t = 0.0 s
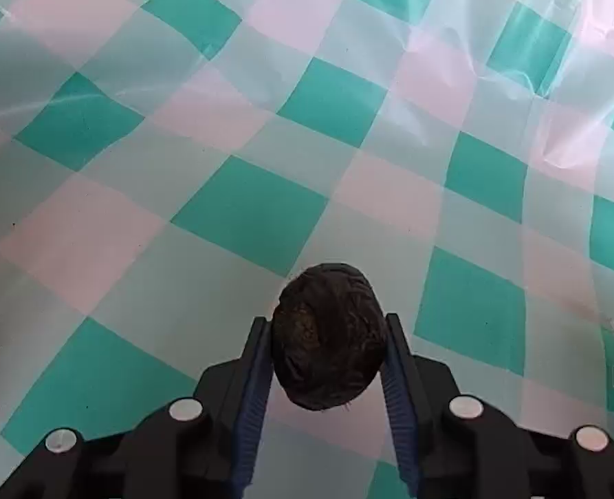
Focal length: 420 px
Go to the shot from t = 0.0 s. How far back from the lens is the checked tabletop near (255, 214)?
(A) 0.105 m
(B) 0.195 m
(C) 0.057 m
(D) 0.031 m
B
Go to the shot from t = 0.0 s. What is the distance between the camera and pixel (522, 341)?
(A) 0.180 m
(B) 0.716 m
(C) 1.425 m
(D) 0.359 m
A
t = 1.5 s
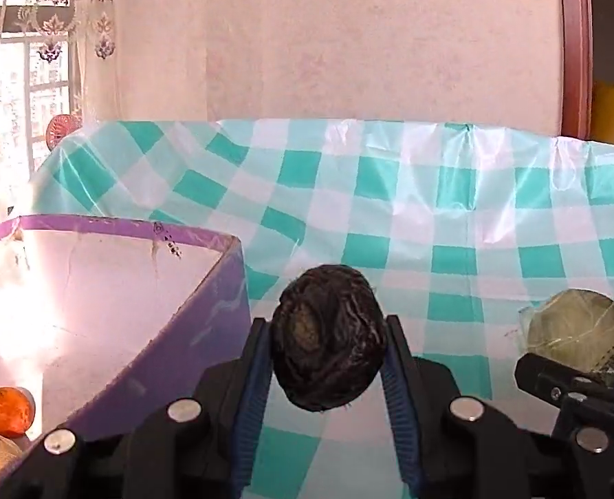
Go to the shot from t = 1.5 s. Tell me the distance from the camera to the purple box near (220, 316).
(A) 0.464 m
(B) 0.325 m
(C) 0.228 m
C
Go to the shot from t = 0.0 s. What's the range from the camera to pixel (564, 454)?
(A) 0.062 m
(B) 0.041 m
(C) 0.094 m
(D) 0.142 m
A
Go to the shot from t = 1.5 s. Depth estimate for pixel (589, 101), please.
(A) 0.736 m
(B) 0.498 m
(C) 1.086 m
A
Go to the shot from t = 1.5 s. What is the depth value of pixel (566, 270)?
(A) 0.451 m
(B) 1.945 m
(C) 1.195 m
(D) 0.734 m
A
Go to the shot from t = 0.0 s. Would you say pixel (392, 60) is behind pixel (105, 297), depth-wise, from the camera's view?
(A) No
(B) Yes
B
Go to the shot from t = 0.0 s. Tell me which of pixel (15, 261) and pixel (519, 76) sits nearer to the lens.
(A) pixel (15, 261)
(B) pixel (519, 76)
A
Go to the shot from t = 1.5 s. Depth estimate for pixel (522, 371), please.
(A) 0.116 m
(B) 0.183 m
B
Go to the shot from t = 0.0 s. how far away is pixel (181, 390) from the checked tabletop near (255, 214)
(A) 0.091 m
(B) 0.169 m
A
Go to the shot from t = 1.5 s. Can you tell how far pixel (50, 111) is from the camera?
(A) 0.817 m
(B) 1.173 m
B
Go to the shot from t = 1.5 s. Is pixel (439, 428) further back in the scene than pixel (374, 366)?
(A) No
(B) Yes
A
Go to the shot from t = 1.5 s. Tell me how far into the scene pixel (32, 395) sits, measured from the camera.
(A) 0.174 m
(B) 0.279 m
B
